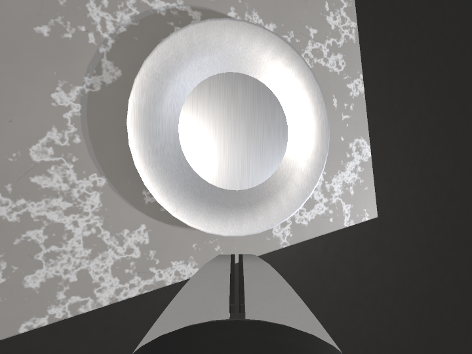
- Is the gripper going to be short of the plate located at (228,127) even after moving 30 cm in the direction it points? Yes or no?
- no
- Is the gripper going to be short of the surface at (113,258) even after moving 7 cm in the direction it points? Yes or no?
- yes
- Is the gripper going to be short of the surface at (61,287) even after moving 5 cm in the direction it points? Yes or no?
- yes
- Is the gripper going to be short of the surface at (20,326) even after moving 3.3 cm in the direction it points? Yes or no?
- yes
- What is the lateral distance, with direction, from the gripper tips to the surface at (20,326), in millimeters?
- left: 209 mm
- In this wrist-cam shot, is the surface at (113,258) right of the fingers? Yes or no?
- no
